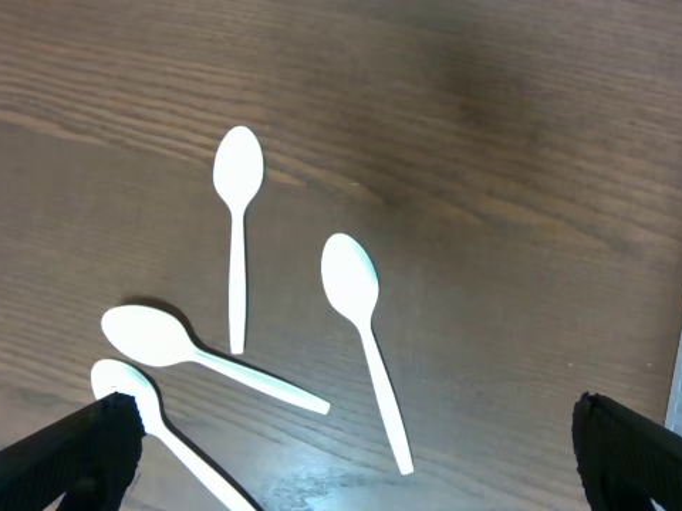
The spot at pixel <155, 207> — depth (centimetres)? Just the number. 34.9
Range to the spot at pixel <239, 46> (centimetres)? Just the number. 36.3
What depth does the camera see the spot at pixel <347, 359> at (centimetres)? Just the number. 32.0
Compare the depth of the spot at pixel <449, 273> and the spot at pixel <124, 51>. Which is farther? spot at pixel <124, 51>
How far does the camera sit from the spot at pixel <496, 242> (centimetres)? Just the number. 32.2
